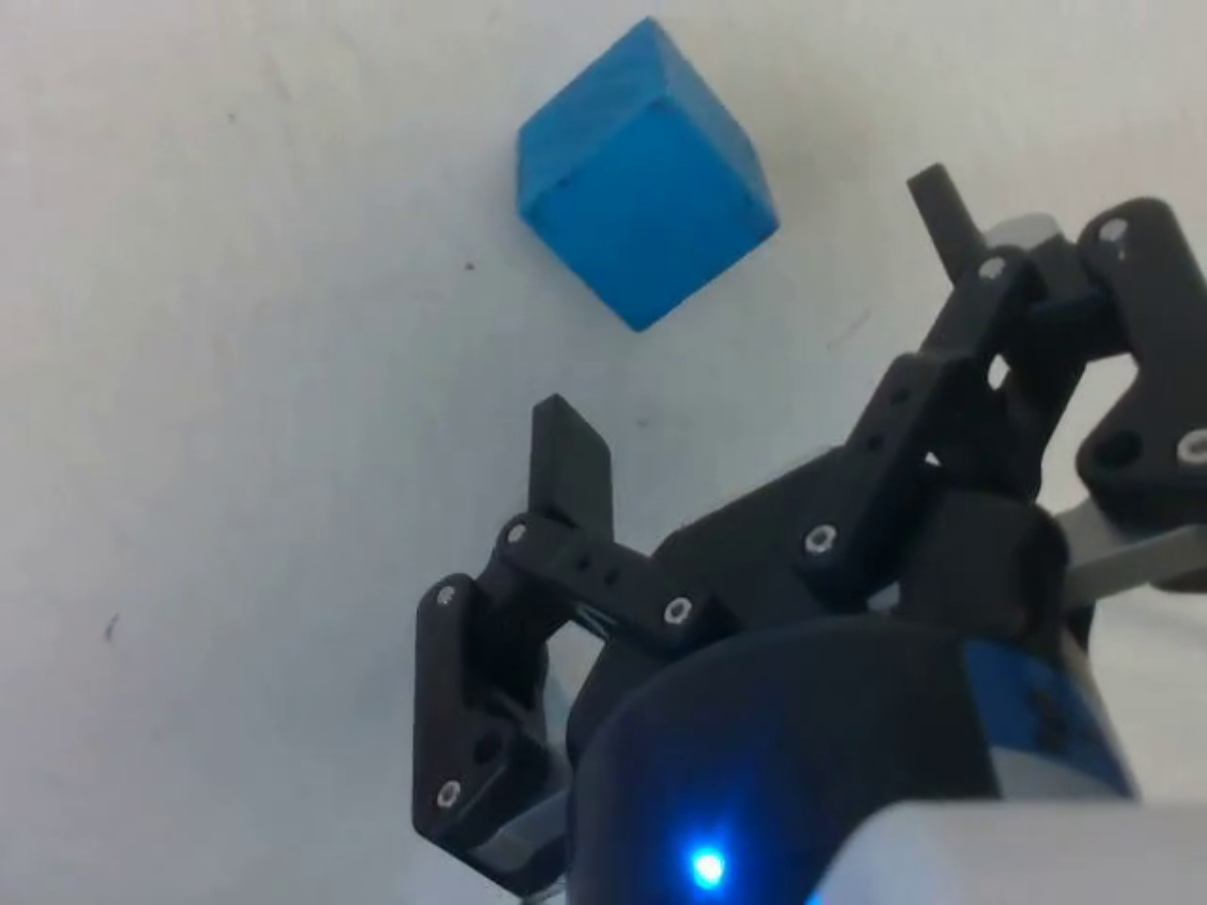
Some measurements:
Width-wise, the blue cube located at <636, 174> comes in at 0.062 m.
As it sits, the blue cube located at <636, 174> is 0.049 m tall.
